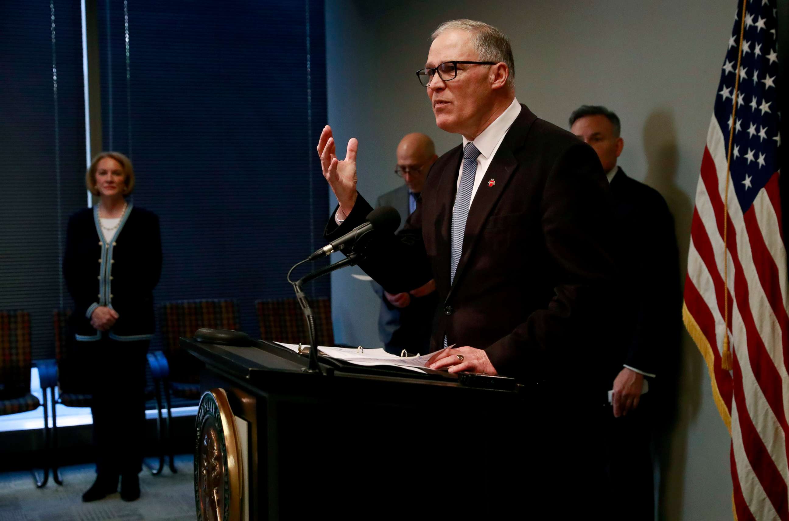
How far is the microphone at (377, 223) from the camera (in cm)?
156.4
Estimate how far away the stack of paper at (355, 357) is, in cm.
159.1
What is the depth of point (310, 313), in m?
1.428
